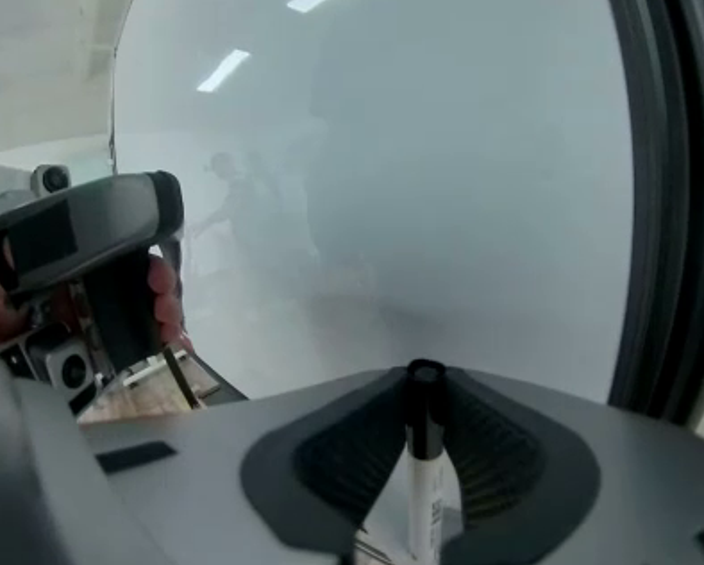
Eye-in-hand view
Which one's further back, the spot at pixel 243,365 or the spot at pixel 354,190?
A: the spot at pixel 243,365
B: the spot at pixel 354,190
=> A
distance camera the spot at pixel 497,272
A: 10 cm
B: 16 cm
=> A
Which has more distance from the camera: the spot at pixel 517,404 or the spot at pixel 354,45?
A: the spot at pixel 517,404
B: the spot at pixel 354,45
=> B
Checking: how far is the spot at pixel 354,45 from the spot at pixel 592,363?
A: 19 cm
B: 41 cm
=> A
Please report the distance between the lens and the spot at pixel 592,363.
A: 9 cm
B: 4 cm
=> A
